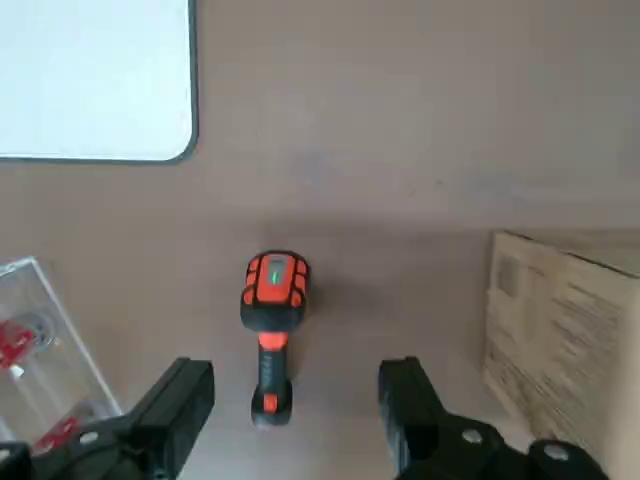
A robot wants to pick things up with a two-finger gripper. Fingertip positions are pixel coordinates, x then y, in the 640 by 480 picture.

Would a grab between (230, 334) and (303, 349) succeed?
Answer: No

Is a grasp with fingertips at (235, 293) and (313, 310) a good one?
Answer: Yes

